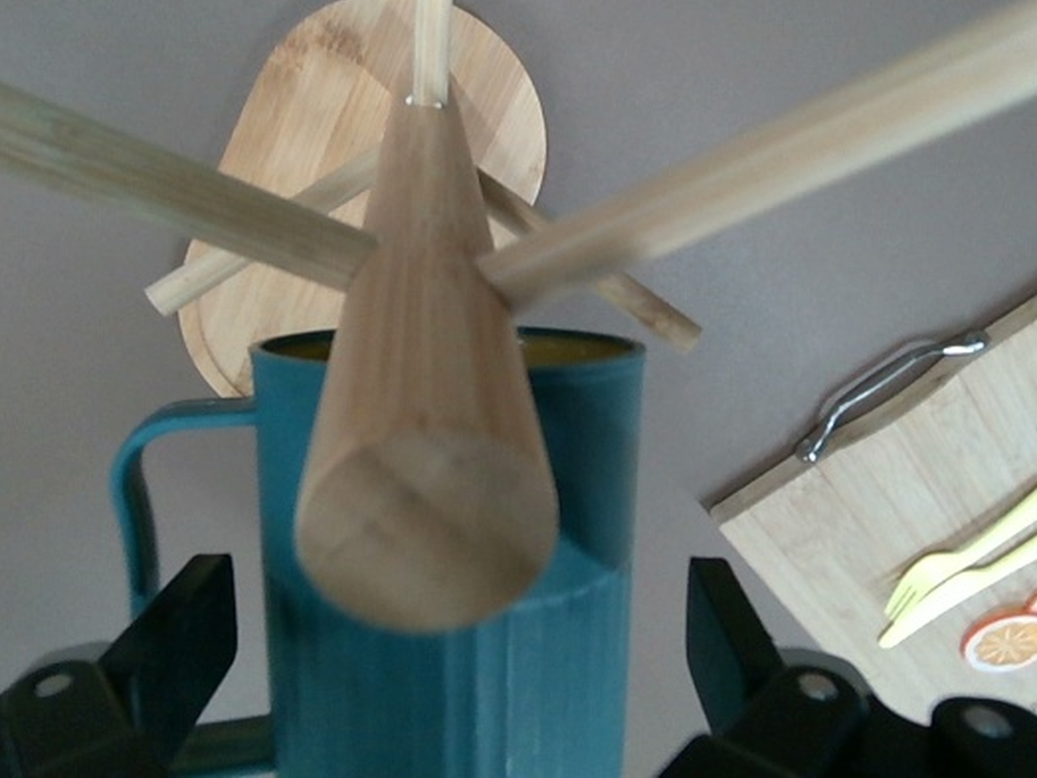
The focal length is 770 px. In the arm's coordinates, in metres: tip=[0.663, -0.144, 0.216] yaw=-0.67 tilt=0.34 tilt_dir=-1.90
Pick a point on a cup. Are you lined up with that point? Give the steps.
Cup: pixel (468, 699)
Where the gripper would land: (430, 258)
Gap right in the picture ≈ -0.001 m
Gap up in the picture ≈ 0.027 m, after correcting for the viewing angle (in raw pixels, the point is below the landing spot)
Picture right, in the arm's axes = (cos(yaw), sin(yaw)) = (cos(-0.67), sin(-0.67)) = (0.784, -0.621)
Picture up, in the arm's axes = (-sin(yaw), cos(yaw)) = (0.621, 0.784)
Move = gap right × picture right + gap up × picture up = -0.001 × (0.784, -0.621) + 0.027 × (0.621, 0.784) = (0.016, 0.022) m
Goal = tip + move = (0.663, -0.144) + (0.016, 0.022) = (0.679, -0.122) m
Length of the move = √(0.016² + 0.022²) = 0.027 m
Lined up (within 0.02 m)? 0.027 ≥ 0.02, so no
